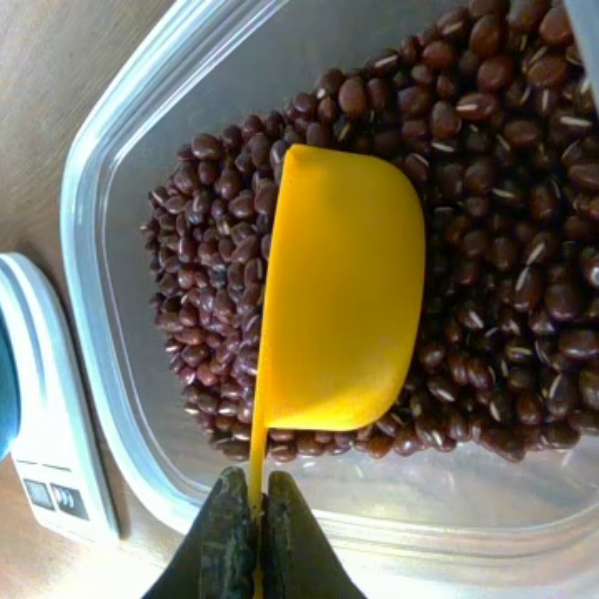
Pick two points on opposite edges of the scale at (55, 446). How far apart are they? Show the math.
True size ≈ 21.9 cm
Edge pixels: (4, 253), (77, 541)
Apparent size = √((77 - 4)² + (541 - 253)²) = 297 px
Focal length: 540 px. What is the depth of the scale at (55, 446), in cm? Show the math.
Distance from the camera = focal length · true size / apparent size = 540 · 21.9 / 297 = 39.8 cm
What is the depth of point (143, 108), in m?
0.135
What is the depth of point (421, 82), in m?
0.115
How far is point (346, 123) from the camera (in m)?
0.125
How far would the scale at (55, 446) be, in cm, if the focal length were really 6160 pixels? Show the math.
Distance from the camera = focal length · true size / apparent size = 6160 · 21.9 / 297 = 454.2 cm
